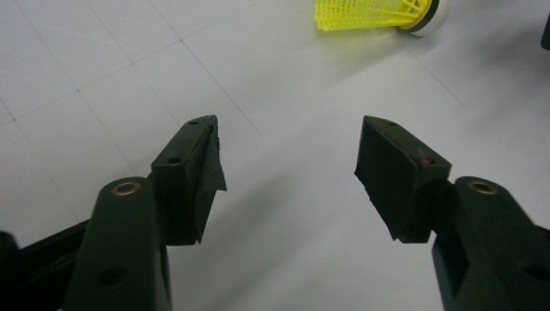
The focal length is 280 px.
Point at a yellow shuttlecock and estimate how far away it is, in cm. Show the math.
Location: (417, 16)
Endpoints: (315, 18), (445, 18)
Span in pixels = 445 − 315 = 130 px
Actual span ≈ 8.1 cm
Depth = focal length × actual span ÷ span in pixels = 280 × 8.1 ÷ 130 = 17.4 cm
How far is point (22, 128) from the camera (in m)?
0.132
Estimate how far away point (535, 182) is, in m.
0.170
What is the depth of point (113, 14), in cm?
16.1
